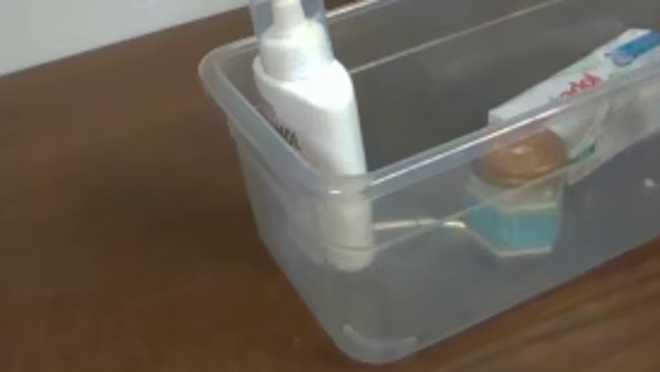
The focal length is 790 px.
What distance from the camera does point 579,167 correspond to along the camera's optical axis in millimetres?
311

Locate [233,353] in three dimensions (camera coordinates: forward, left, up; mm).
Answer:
(342, 42, -70)

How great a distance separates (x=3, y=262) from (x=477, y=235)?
250 millimetres

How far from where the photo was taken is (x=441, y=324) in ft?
1.078

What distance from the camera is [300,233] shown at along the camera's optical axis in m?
0.313

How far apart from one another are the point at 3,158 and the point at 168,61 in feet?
0.480

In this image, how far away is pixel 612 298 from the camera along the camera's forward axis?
0.346 meters

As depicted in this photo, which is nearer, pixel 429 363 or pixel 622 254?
pixel 429 363

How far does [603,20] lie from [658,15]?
4.4cm

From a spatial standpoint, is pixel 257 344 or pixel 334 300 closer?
pixel 334 300

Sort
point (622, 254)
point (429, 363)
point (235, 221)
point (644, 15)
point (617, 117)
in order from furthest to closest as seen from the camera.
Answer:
1. point (644, 15)
2. point (235, 221)
3. point (622, 254)
4. point (429, 363)
5. point (617, 117)

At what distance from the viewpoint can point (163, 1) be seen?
62.3 cm

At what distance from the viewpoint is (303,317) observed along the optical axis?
1.166ft

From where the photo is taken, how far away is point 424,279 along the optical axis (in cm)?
30.6

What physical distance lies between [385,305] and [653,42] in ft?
0.809

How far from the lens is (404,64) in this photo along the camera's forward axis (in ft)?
1.317

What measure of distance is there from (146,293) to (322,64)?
14.5cm

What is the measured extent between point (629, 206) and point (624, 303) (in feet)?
0.133

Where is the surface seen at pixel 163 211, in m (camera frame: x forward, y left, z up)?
(0.429, 0.091, -0.013)

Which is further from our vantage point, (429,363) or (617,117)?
(429,363)

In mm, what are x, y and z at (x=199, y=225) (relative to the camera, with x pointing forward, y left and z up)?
(416, 69, -20)

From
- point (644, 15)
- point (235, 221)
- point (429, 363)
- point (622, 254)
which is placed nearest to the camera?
point (429, 363)

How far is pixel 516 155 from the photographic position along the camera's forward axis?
289mm
